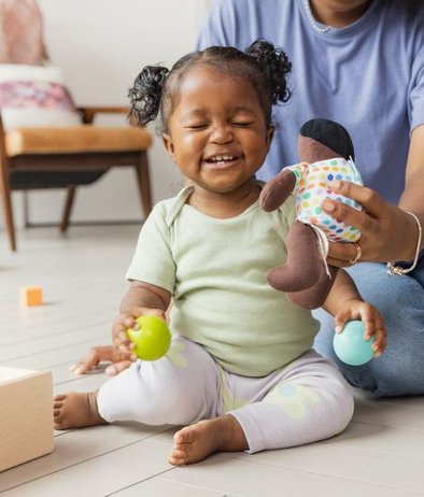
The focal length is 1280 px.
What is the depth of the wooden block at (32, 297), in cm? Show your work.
Opposite edges: (20, 296), (43, 296)
Actual size ~ 4.2 cm
Size in the image = 43 - 20 = 23 px
Distance = focal length * actual size / size in the image = 1280 * 4.2 / 23 = 233.7 cm
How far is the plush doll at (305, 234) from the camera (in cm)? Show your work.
Opposite edges: (315, 118), (307, 309)
Actual size ~ 19.3 cm
Size in the image = sqrt((315 - 307)**2 + (309 - 118)**2) = 191 px
Distance = focal length * actual size / size in the image = 1280 * 19.3 / 191 = 129.3 cm
